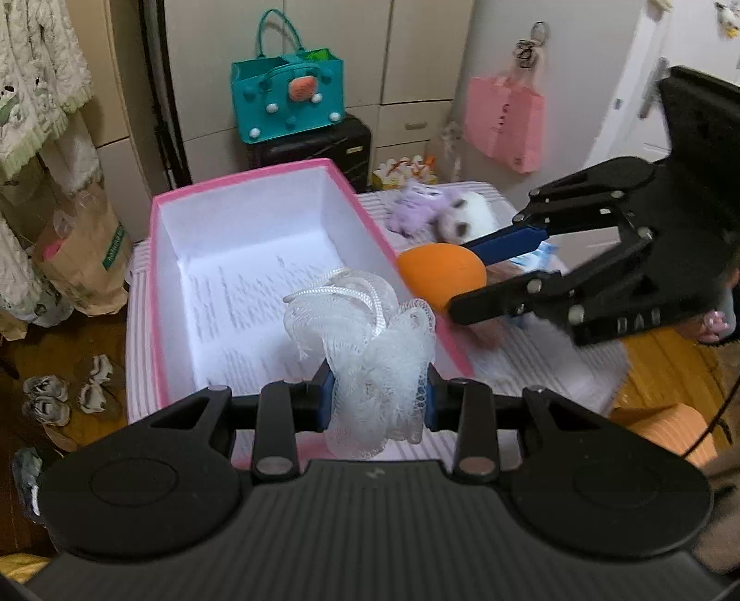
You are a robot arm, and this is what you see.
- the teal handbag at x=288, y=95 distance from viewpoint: 0.758 m
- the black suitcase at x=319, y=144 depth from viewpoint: 0.880 m
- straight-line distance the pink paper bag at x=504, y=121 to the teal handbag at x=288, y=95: 0.669 m
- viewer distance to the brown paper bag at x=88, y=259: 0.722 m
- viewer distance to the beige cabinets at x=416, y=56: 1.014 m
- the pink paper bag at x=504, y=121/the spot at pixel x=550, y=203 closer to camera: the spot at pixel x=550, y=203
